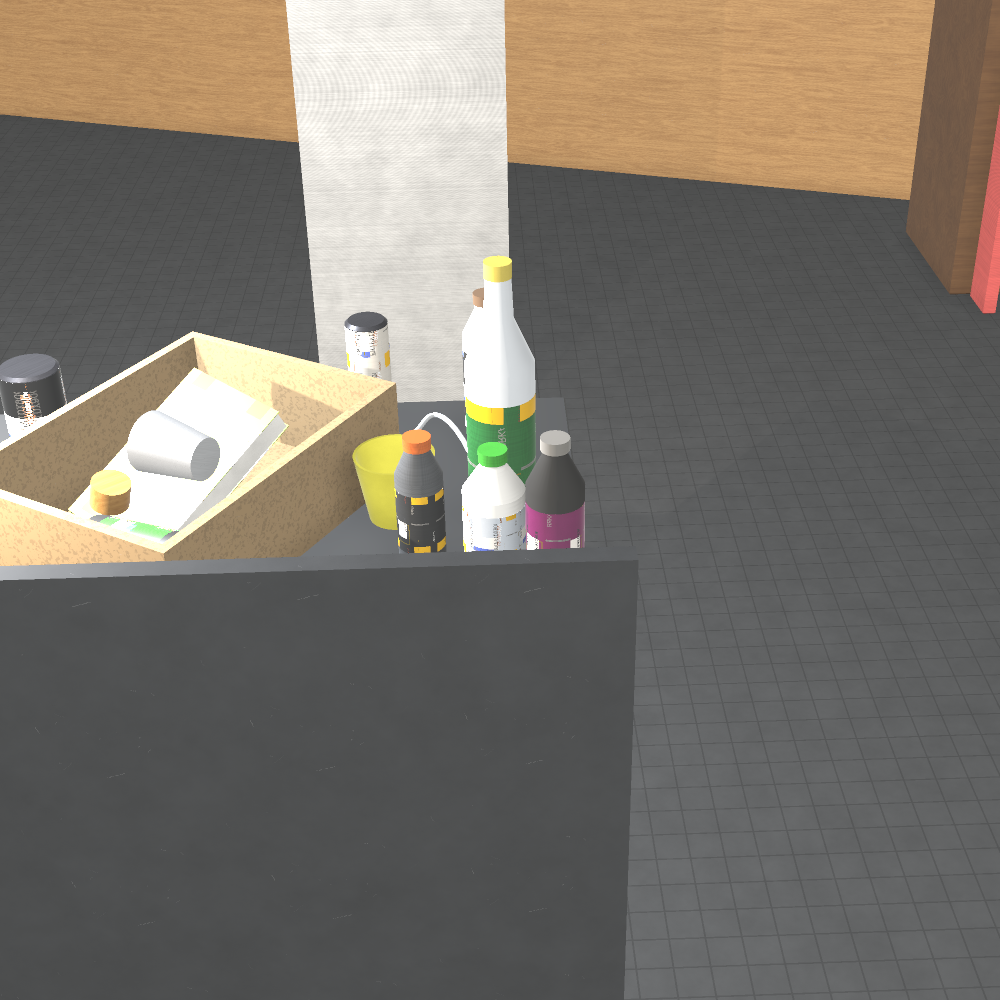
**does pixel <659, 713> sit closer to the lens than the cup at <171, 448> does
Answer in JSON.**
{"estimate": false}

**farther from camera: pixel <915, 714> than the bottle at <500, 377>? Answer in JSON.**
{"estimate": true}

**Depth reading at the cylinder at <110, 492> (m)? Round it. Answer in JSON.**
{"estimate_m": 1.5}

